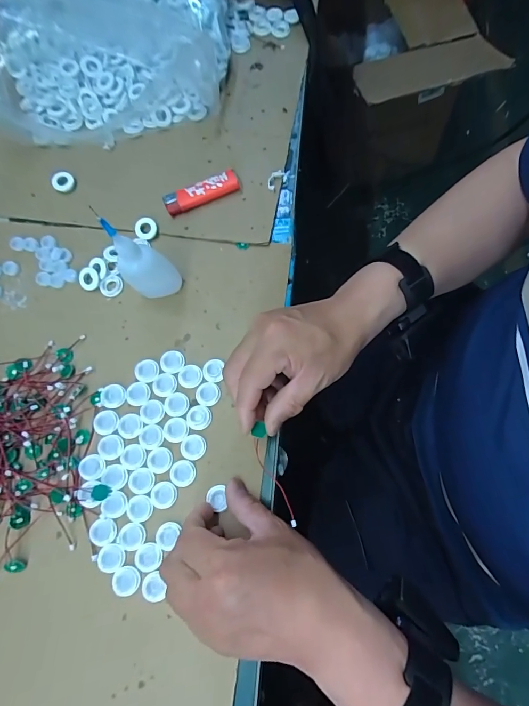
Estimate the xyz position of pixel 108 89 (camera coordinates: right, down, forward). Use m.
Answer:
(-0.169, -0.297, 0.468)

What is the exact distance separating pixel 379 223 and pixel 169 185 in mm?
925

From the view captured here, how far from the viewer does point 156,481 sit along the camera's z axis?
0.343 metres

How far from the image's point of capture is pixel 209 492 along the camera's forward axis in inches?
12.98

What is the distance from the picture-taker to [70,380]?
0.382 meters

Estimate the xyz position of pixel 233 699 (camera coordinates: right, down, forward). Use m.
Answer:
(-0.023, 0.277, 0.283)

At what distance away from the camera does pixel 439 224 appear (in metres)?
0.343

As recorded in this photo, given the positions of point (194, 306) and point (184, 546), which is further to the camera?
point (194, 306)

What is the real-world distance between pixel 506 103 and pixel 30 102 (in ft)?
5.006

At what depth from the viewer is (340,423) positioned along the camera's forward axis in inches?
19.28

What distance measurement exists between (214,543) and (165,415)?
134 mm

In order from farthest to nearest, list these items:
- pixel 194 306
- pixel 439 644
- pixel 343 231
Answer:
pixel 343 231
pixel 194 306
pixel 439 644

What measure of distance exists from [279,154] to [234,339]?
0.740ft

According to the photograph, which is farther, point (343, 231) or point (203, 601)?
point (343, 231)

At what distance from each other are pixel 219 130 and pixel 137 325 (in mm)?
249

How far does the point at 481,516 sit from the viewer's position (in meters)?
0.291

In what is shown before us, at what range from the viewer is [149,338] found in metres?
0.386

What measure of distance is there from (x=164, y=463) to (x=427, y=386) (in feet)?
0.894

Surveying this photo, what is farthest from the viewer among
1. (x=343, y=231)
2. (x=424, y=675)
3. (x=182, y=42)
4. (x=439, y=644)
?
(x=343, y=231)

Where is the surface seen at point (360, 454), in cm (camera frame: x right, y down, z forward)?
(12.9, 13.4, 45.8)

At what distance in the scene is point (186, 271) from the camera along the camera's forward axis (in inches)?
15.92

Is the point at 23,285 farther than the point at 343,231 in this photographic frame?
No

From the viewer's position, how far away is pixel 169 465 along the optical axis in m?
0.344
